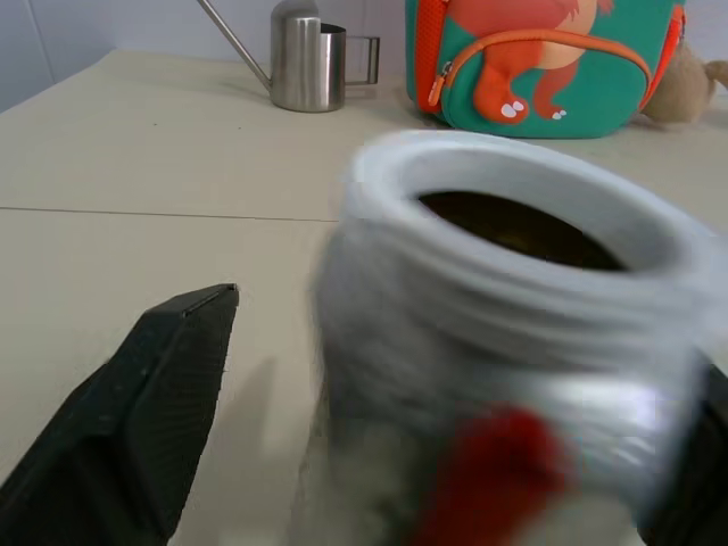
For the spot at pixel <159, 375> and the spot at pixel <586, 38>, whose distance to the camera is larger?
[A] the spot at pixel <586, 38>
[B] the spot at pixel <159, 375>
A

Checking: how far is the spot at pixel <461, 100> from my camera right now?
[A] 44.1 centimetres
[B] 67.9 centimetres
A

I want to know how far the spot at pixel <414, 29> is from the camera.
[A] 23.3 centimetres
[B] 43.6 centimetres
B

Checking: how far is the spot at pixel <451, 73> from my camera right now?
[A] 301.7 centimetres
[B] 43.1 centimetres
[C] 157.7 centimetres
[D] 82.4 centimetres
B

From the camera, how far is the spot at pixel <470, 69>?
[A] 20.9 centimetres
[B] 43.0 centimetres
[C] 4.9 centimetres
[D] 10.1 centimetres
B

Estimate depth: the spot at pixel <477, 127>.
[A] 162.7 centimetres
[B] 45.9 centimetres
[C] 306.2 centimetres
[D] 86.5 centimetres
B

